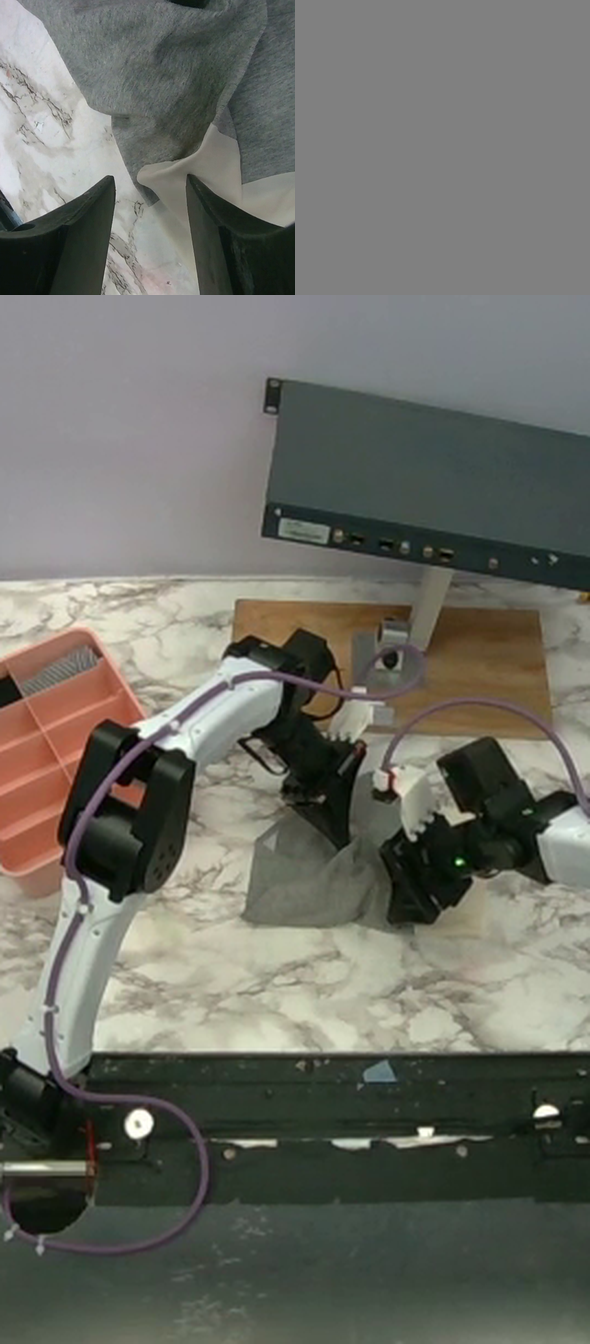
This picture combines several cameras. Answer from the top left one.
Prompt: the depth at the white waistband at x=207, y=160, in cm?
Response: 14.2 cm

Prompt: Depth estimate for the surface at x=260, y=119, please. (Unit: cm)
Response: 14.1 cm

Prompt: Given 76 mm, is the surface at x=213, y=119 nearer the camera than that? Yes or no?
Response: No

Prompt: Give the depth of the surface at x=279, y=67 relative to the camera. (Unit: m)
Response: 0.130 m

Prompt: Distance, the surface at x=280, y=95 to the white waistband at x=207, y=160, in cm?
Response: 5.6 cm

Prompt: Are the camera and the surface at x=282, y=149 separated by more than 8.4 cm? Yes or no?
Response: Yes

